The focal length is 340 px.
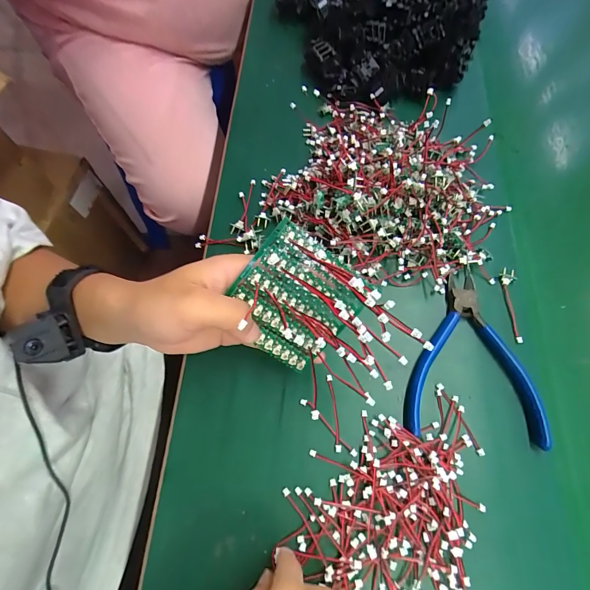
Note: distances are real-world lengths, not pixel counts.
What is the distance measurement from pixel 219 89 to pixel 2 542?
2.258ft

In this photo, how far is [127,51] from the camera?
510 millimetres

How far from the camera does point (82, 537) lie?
0.344 m

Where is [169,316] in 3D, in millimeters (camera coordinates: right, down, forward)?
(-77, 13, 206)

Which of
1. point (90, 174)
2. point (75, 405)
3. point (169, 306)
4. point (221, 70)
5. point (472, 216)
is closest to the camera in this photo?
point (169, 306)

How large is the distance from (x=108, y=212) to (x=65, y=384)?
0.611 meters

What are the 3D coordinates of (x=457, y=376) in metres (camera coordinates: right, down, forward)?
(0.133, 0.067, 0.276)

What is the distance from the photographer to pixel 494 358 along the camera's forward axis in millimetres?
286

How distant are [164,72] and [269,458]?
56.3 cm

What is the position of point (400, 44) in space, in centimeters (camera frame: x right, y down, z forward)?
(11.4, -27.0, 36.3)

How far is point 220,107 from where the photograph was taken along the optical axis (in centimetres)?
63.4

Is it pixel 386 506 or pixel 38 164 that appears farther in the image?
pixel 38 164

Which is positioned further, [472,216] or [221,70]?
[221,70]

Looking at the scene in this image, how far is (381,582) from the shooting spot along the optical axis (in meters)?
0.224

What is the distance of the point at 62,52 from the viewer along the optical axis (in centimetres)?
50.8

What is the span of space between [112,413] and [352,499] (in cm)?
28.7

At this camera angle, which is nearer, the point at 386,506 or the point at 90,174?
the point at 386,506

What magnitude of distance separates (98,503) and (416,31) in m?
0.611

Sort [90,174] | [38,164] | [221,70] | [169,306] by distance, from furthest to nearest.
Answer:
[90,174] > [38,164] > [221,70] > [169,306]

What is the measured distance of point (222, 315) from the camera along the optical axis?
0.676ft

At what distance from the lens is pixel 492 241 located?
0.325m

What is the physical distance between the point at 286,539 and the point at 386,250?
9.53 inches

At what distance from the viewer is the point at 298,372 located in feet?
0.889
